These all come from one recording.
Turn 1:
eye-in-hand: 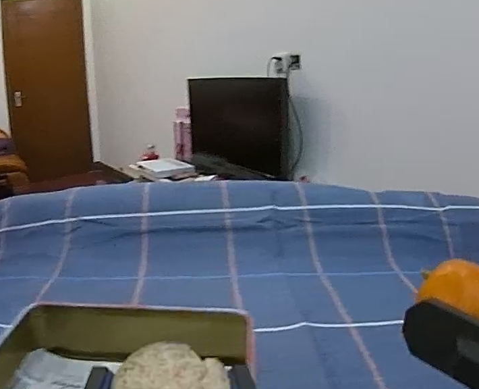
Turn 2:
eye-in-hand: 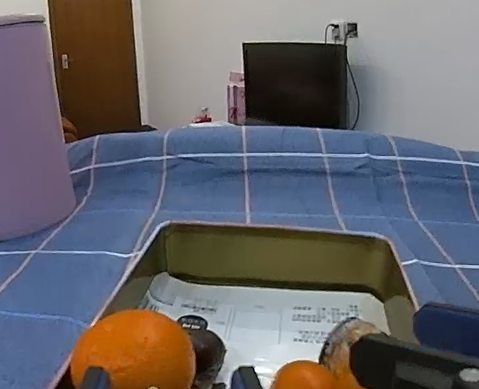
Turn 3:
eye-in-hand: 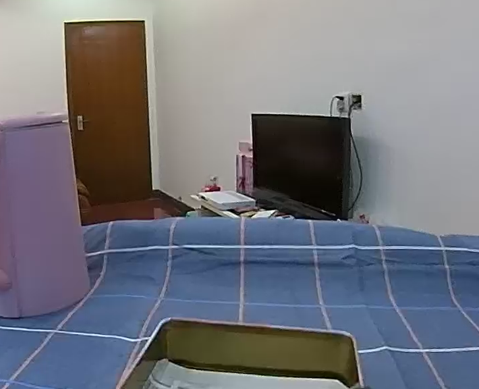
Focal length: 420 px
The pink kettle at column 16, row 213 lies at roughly 0.371m from the camera.
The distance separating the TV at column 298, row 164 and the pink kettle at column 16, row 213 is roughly 1.711m.
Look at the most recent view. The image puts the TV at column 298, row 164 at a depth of 1.995m.
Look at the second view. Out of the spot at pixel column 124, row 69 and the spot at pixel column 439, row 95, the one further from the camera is the spot at pixel column 124, row 69.
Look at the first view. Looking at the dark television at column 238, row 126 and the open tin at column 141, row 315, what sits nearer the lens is the open tin.
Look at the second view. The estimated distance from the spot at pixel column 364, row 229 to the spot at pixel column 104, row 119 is 4.240m.
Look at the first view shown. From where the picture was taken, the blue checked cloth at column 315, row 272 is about 0.405m away.
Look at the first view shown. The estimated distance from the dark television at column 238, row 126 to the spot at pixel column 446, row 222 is 1.523m.
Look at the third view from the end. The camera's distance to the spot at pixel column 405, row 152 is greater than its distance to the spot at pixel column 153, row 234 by 0.926m.
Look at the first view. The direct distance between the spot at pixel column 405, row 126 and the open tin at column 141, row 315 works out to 1.312m.
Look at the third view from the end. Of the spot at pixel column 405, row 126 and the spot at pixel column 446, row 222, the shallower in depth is the spot at pixel column 446, row 222.
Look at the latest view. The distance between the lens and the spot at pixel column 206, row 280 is 0.475m.
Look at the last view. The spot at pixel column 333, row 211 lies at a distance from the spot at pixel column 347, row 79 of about 0.620m.
